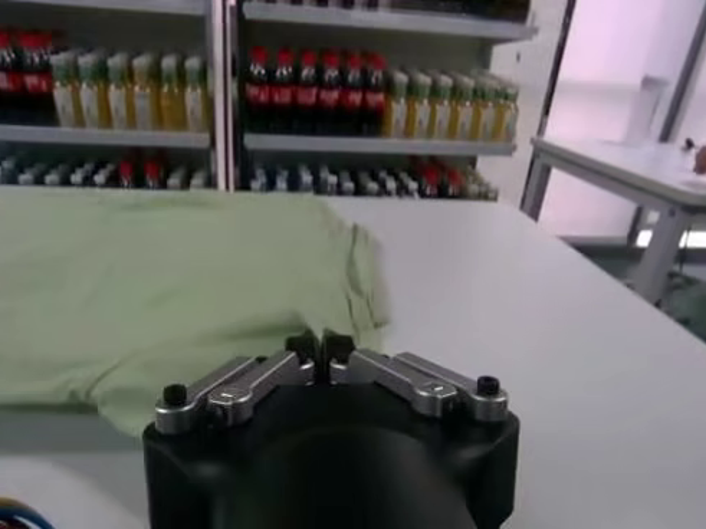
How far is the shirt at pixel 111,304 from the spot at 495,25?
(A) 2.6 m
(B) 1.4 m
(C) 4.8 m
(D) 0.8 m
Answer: (B) 1.4 m
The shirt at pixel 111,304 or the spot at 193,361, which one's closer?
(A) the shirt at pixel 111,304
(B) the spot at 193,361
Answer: (B) the spot at 193,361
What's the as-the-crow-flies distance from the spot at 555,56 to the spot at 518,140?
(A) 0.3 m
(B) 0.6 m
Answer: (A) 0.3 m
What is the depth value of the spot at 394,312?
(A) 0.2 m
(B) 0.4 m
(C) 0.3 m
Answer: (B) 0.4 m
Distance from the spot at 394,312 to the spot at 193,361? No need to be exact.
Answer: 0.2 m
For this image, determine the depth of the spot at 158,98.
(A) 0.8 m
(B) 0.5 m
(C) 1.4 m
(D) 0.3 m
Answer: (C) 1.4 m
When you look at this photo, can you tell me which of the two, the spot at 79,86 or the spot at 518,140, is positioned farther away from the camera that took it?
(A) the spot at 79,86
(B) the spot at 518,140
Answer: (B) the spot at 518,140
